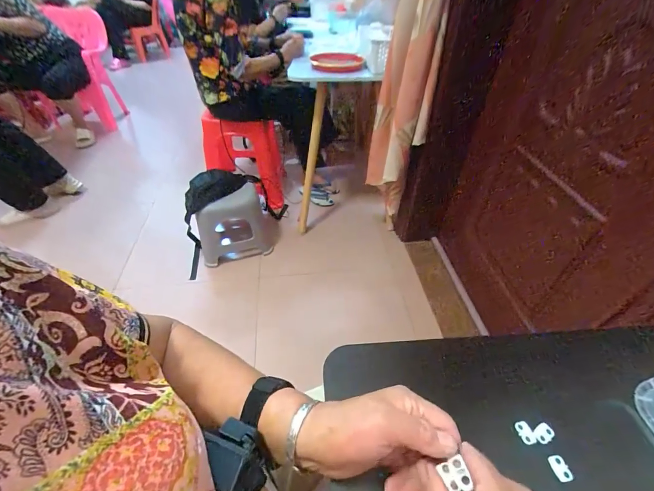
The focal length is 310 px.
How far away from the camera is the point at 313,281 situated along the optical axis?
146.5 cm

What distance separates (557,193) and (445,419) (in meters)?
1.26

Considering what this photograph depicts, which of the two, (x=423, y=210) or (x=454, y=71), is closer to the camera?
(x=454, y=71)

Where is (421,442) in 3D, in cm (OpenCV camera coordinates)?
(6.7, 14.1, 22.5)

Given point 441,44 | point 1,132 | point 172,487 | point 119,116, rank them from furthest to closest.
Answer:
point 119,116, point 1,132, point 441,44, point 172,487

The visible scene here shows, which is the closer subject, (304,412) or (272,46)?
(304,412)

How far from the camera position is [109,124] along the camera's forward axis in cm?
232.9

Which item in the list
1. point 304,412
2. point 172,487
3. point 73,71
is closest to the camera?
point 172,487

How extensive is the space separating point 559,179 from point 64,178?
2.31 metres

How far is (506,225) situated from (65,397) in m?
1.50

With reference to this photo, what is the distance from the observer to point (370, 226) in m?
1.66

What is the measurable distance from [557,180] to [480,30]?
0.63 m

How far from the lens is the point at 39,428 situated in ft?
0.52

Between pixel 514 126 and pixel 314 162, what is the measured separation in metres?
1.18

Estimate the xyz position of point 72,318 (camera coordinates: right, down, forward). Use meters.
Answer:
(-0.172, 0.049, 0.213)

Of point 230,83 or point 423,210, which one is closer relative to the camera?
point 230,83

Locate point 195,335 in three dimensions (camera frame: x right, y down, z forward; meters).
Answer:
(-0.147, 0.100, 0.351)

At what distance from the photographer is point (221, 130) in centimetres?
142.6

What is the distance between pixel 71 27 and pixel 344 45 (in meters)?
1.91

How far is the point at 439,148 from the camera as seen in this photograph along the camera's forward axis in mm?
1194

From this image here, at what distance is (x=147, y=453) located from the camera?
190 mm

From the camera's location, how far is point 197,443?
223 mm

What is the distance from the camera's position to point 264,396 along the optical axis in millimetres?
277
